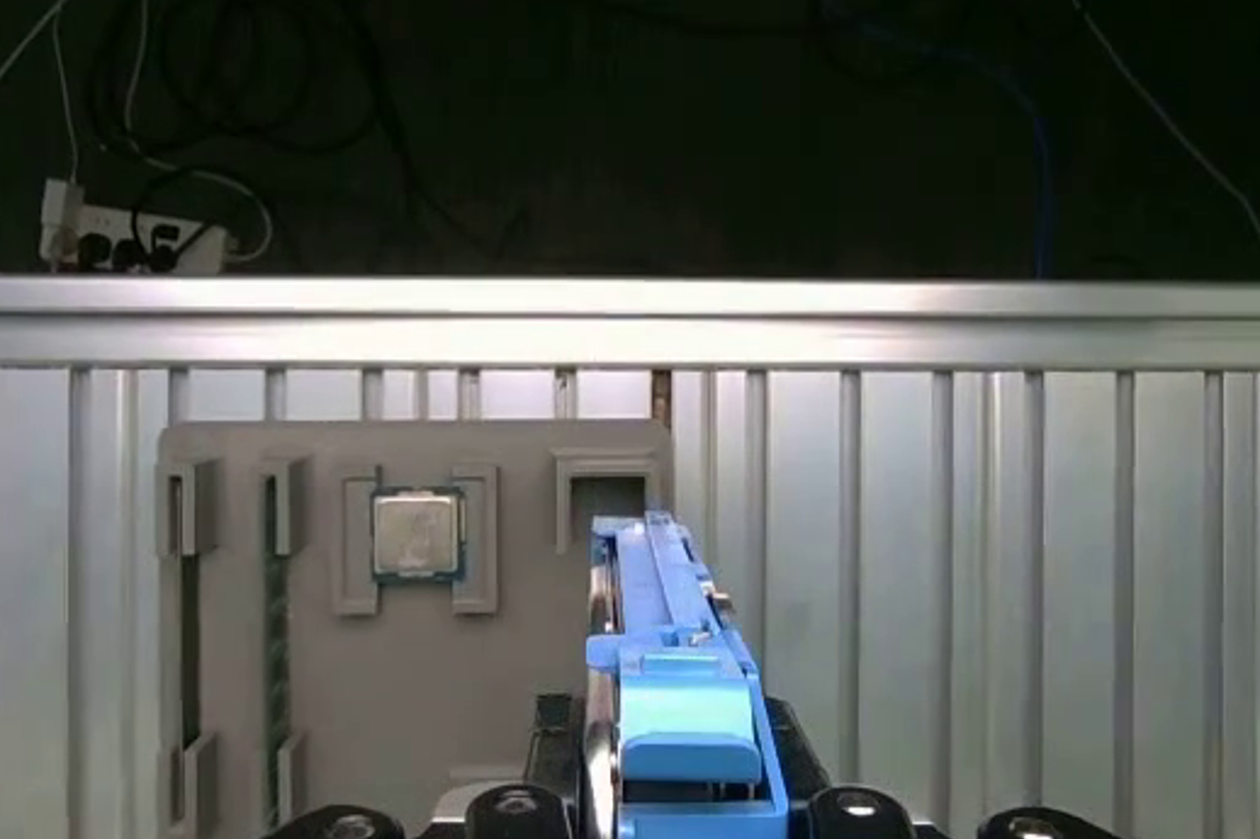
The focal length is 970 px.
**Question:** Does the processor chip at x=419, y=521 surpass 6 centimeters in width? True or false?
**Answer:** false

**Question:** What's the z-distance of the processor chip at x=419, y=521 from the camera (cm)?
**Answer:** Maybe 37.7 centimeters.

